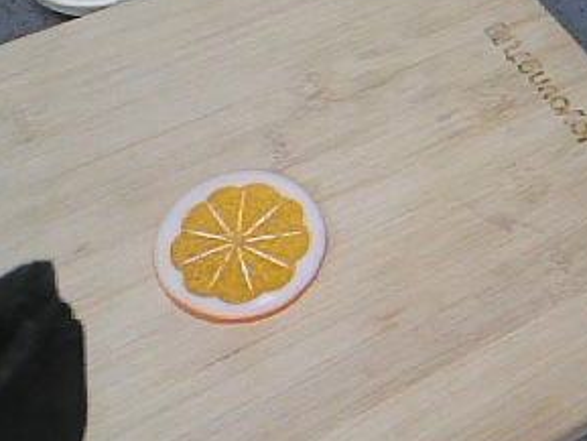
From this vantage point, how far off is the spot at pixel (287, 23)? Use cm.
Its depth is about 40.5 cm.
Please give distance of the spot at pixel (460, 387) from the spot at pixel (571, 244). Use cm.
Approximately 6.5 cm.
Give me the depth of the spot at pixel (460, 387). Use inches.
Roughly 12.3 in.
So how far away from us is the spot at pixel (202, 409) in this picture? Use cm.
Estimated at 31.6 cm.
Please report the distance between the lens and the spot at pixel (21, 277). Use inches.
Maybe 3.9 in.
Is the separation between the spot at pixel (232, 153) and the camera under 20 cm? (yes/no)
No.
